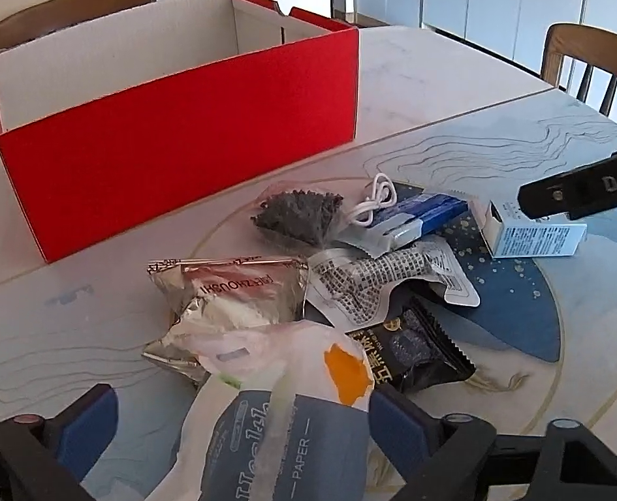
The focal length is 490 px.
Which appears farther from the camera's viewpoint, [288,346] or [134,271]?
[134,271]

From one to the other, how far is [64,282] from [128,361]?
0.290 ft

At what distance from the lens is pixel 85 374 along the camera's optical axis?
24.9cm

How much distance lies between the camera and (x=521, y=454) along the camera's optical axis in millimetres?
83

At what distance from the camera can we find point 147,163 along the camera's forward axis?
318 millimetres

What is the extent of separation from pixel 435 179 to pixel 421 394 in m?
0.205

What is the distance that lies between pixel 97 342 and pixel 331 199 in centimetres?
18.1

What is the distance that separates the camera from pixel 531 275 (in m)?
0.312

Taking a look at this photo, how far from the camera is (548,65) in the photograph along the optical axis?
0.821m

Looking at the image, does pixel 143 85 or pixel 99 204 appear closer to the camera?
pixel 143 85

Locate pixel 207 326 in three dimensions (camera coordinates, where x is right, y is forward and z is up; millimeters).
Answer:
(-49, 233, -37)

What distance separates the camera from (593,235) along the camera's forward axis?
34.5cm

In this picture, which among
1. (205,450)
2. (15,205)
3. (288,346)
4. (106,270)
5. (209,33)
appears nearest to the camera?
(205,450)

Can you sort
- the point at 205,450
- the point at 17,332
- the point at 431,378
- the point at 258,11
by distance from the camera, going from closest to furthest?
the point at 205,450 < the point at 431,378 < the point at 17,332 < the point at 258,11

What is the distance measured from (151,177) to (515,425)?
0.279m

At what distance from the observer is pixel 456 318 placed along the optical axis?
0.283 m

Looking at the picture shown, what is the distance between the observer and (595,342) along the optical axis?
268mm

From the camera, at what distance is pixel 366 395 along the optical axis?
0.191 meters

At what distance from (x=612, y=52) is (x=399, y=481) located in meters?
0.883

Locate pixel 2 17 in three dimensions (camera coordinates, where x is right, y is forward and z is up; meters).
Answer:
(-0.683, 0.874, 0.559)

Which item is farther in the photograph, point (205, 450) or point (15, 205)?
point (15, 205)

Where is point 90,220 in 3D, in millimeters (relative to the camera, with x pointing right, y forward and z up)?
(-151, 316, 22)

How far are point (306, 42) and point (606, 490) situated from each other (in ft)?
1.103
